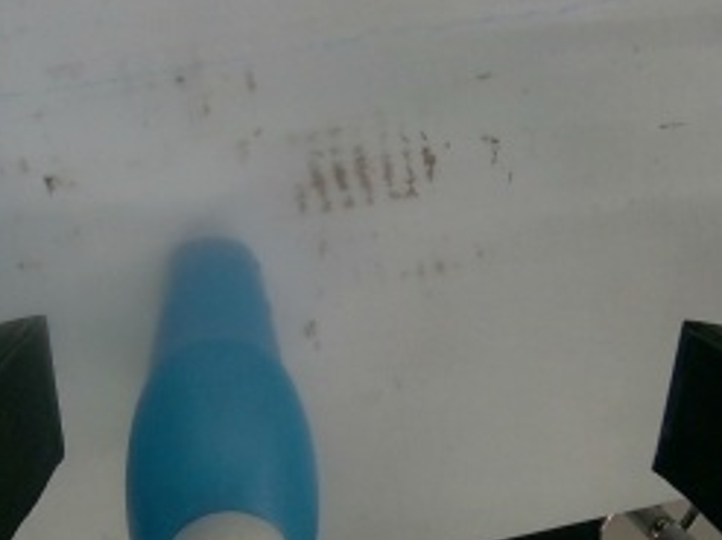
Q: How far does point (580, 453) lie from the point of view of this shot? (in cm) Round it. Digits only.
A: 39
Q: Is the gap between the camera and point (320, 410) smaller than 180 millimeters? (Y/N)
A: N
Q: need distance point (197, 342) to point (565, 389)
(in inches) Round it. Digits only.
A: 10
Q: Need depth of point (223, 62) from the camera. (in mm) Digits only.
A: 287
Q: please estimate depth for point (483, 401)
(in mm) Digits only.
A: 368
